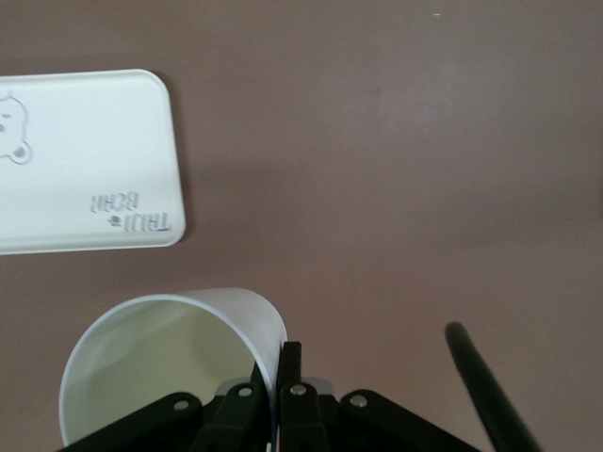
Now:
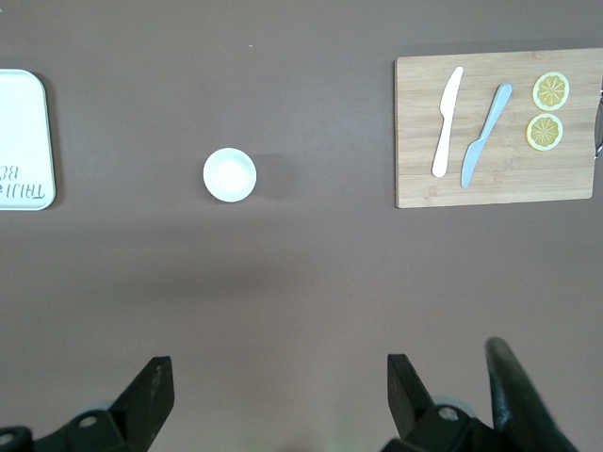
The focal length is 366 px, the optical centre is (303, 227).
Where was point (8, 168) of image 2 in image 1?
[125, 195]
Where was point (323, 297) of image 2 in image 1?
[512, 328]
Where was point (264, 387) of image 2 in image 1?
hidden
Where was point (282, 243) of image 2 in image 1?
[466, 267]
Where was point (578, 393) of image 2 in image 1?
out of view
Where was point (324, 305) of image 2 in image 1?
[512, 337]
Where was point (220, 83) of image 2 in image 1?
[396, 67]
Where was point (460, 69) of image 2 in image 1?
out of view
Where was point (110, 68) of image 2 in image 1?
[251, 56]
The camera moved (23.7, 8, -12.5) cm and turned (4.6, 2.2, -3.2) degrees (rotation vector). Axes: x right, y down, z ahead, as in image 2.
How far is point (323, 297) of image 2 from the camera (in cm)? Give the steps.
Match in image 1: (512, 328)
Lens distortion: small
Corrected for the turn = (512, 328) rotated by (-4.6, -2.2, 3.2) degrees = (492, 369)
Parallax in x = 492 − 323 = 169 px
Pixels from centre = 492 − 303 = 189 px
Depth = (focal length × move right − pixels from centre × move ahead) ÷ parallax = (366 × 23.7 − 189 × (-12.5)) ÷ 169 = (8674.2 − (-2362.5)) ÷ 169 = 11036.7 ÷ 169 = 65.3 cm
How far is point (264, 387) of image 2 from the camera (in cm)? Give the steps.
Match in image 1: hidden, so can't triangulate
Depth by eye ≈ 67.0 cm
